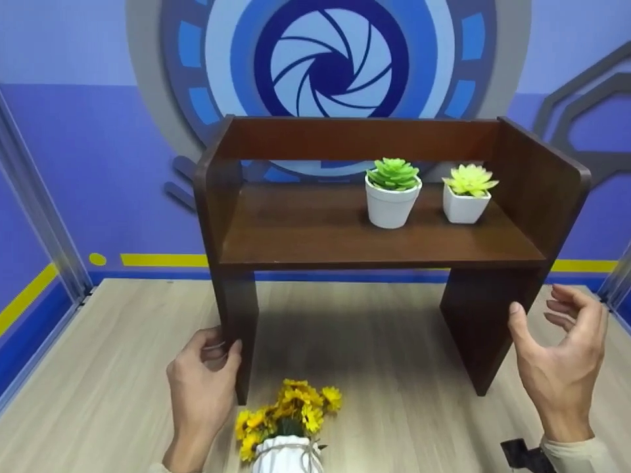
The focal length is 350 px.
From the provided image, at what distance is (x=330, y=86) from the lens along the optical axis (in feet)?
1.840

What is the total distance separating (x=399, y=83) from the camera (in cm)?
55.6

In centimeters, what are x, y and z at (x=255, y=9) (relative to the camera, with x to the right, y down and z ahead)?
(-8.5, -32.5, 49.3)

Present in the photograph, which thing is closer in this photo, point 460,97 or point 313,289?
point 460,97

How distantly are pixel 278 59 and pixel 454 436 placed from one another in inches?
25.00

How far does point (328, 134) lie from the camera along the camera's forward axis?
1.994 feet

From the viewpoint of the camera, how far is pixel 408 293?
0.768 m

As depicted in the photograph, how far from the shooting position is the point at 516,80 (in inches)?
21.69

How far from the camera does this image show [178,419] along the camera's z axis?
0.387m

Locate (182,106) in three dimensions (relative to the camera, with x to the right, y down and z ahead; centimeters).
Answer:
(-22.1, -21.7, 58.1)

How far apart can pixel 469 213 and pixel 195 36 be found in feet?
1.541

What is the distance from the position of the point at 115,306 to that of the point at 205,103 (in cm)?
45.3

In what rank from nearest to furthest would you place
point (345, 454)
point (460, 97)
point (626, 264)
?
point (345, 454), point (460, 97), point (626, 264)

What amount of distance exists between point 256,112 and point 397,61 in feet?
0.793

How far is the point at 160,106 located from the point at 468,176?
0.495 m

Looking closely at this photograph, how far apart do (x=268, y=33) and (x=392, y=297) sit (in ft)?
1.815

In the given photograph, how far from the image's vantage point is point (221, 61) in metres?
0.539

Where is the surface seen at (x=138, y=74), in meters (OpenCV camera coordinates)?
(-0.278, -0.256, 0.550)

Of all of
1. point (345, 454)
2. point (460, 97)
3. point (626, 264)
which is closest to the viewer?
point (345, 454)

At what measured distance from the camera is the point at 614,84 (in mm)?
546

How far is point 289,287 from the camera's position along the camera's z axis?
2.590 ft
